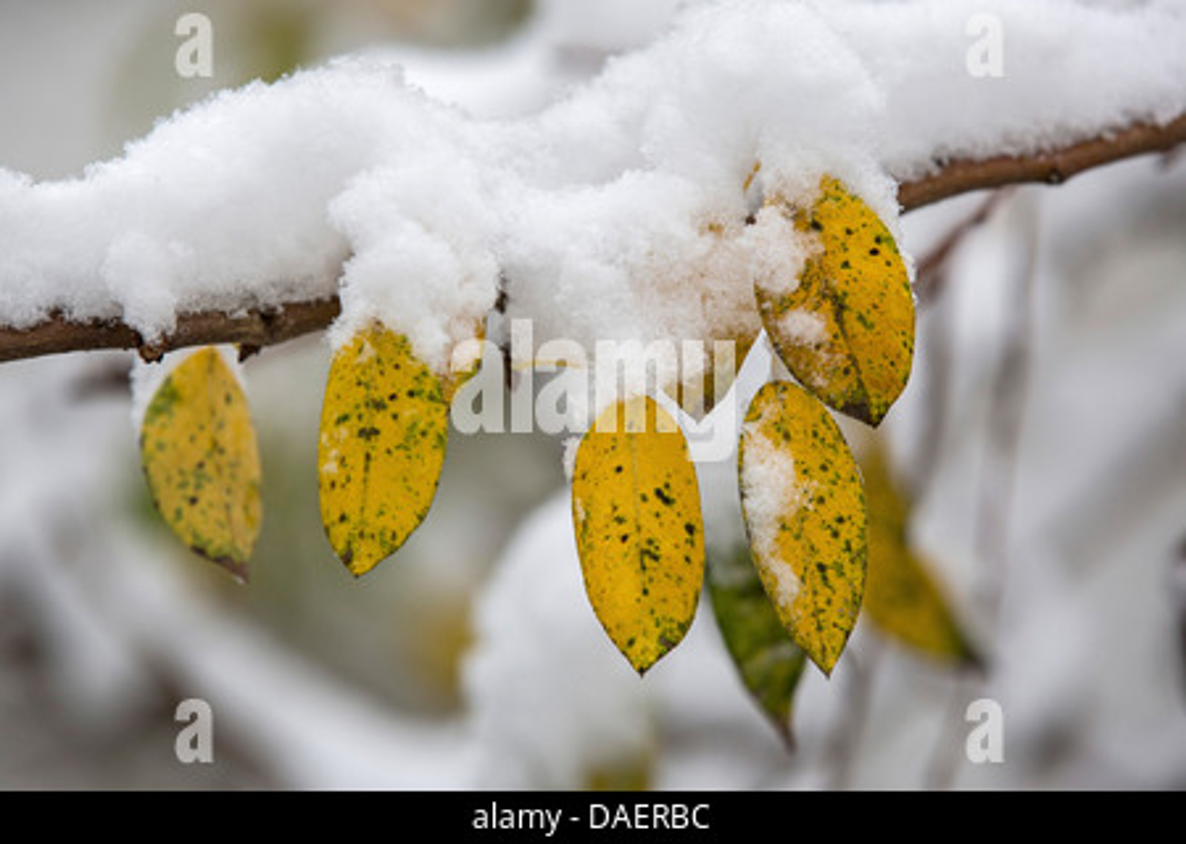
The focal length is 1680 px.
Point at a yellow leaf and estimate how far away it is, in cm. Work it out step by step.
Position in the image: (805, 518)
Edges: (778, 383), (831, 671)
Apparent size = sqrt((831 - 778)^2 + (671 - 383)^2) = 293 px
Physical size: about 4.0 cm
Depth = focal length * physical size / apparent size = 1680 * 4.0 / 293 = 22.9 cm
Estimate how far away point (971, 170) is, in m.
0.274
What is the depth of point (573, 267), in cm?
24.2
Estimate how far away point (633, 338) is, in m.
0.239
